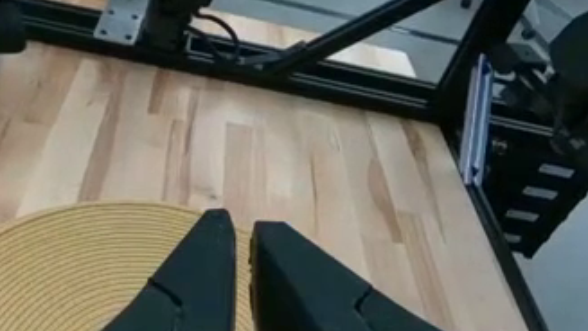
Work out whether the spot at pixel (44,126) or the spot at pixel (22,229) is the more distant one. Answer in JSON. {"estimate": "spot at pixel (44,126)"}
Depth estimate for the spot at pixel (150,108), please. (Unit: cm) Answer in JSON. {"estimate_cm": 61.5}
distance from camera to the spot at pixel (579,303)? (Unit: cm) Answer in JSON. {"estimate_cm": 191.4}
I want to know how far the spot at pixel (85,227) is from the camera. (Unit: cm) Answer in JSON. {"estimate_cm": 46.5}
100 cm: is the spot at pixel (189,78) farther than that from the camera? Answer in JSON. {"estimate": false}
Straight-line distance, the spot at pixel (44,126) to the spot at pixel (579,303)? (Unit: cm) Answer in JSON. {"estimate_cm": 180.4}
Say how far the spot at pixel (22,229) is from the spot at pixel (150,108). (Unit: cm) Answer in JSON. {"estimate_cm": 21.6}
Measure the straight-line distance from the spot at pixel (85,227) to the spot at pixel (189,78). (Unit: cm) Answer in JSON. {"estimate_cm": 27.0}
